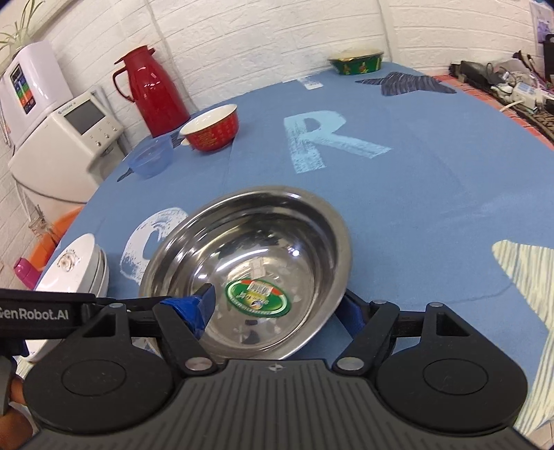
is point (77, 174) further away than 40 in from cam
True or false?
False
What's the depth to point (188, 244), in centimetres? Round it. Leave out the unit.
19
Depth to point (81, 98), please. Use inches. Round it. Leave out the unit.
24
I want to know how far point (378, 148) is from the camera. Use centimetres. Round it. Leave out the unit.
28
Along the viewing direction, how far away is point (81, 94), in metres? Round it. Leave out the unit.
0.66
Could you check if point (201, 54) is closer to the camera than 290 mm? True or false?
False
